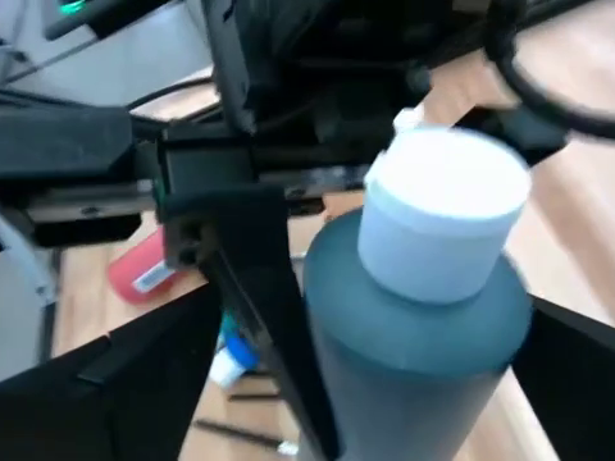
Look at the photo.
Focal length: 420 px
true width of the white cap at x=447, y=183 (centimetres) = 2.5
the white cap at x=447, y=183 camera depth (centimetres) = 6.9
